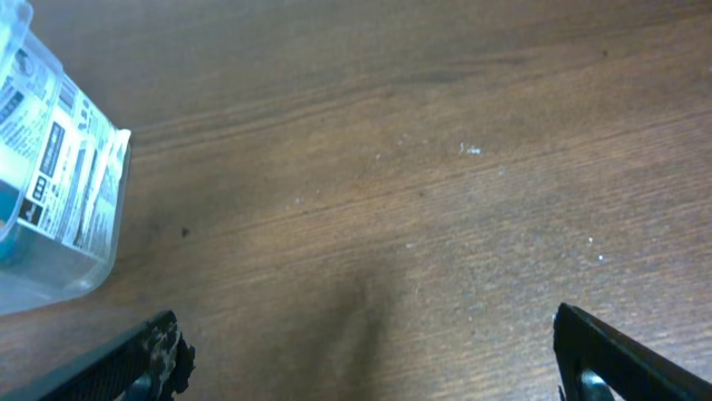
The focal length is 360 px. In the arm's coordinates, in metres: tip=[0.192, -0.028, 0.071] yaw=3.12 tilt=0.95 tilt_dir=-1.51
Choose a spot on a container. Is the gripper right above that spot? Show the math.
Container: pixel (65, 149)
Going straight down, the gripper lands at: (372, 363)
Gap right in the image: about -0.149 m
Gap up in the image: about 0.092 m
Image right, in the arm's axes = (cos(yaw), sin(yaw)) = (cos(3.12), sin(3.12)) = (-1.000, 0.022)
Image up, in the arm's axes = (-sin(yaw), cos(yaw)) = (-0.022, -1.000)
Move = gap right * image right + gap up * image up = -0.149 * (-1.000, 0.022) + 0.092 * (-0.022, -1.000) = (0.147, -0.095) m
Target = tip + move = (0.192, -0.028) + (0.147, -0.095) = (0.339, -0.123) m
Length of the move = sqrt(0.147^2 + (-0.095)^2) = 0.175 m
Lined up (within 0.02 m)? 0.175 >= 0.02, so no
